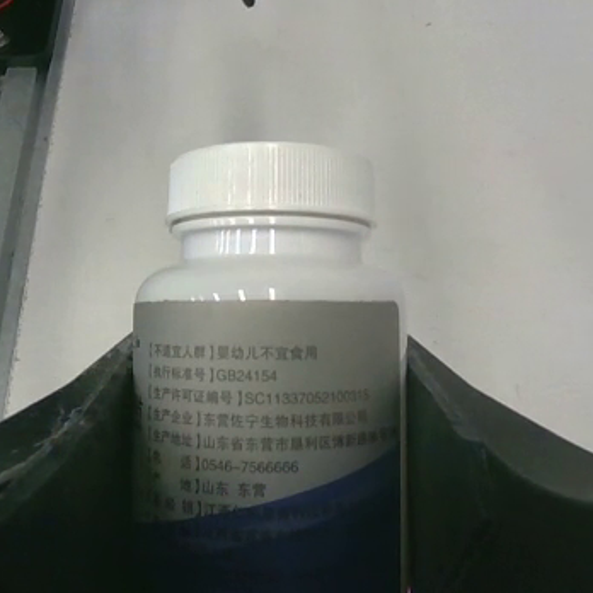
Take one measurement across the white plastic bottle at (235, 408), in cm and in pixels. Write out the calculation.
Physical size ≈ 4.4 cm
Edge pixels: (137, 408), (401, 408)
Size in the image = 401 - 137 = 264 px
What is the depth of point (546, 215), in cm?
41.4
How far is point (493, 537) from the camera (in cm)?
7.7
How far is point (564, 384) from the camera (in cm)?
35.5
